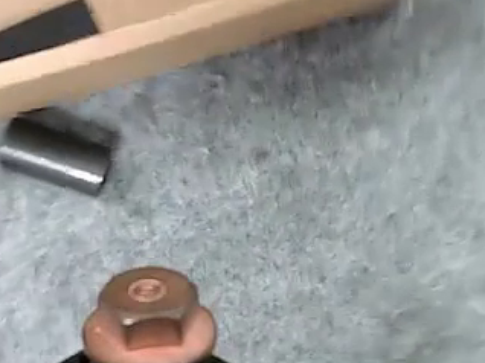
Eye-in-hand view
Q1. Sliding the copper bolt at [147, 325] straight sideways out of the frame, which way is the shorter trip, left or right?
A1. left

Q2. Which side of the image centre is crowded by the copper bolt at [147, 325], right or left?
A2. left

